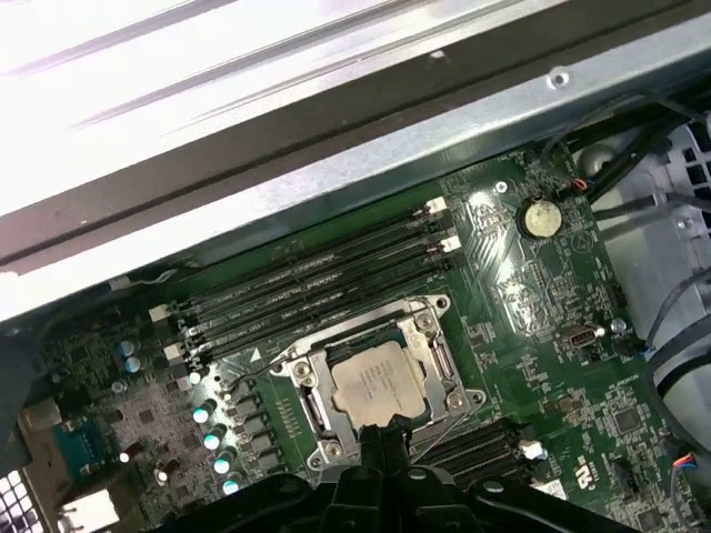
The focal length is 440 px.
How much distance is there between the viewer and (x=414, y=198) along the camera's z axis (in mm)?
237

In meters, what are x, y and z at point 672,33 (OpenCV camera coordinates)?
(0.063, -0.048, 0.087)

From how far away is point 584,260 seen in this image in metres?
0.244

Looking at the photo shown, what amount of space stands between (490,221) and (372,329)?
87mm

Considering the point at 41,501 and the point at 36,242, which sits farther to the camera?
the point at 41,501

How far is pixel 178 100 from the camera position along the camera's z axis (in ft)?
0.838

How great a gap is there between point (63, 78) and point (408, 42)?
7.91 inches

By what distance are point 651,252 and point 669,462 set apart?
0.396 ft

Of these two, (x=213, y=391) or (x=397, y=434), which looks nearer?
(x=397, y=434)

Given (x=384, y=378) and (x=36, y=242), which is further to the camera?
(x=384, y=378)

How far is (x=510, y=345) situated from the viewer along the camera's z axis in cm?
24.3

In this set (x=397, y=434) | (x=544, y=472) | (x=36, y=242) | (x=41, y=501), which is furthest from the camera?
(x=544, y=472)

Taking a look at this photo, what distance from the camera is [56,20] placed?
247mm

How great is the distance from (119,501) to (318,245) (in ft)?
0.527

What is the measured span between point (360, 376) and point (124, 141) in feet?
0.626

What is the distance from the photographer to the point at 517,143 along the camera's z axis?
0.232 m

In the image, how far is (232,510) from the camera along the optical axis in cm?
9.7

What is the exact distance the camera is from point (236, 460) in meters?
0.239

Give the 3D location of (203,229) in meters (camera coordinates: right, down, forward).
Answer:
(-0.029, -0.008, 0.085)

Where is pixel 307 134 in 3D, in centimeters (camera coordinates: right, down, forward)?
(-0.9, -2.6, 8.4)

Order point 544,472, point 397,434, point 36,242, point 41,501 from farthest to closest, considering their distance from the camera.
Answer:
1. point 544,472
2. point 41,501
3. point 397,434
4. point 36,242

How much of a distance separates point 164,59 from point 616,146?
0.885 ft

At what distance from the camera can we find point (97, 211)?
0.273ft
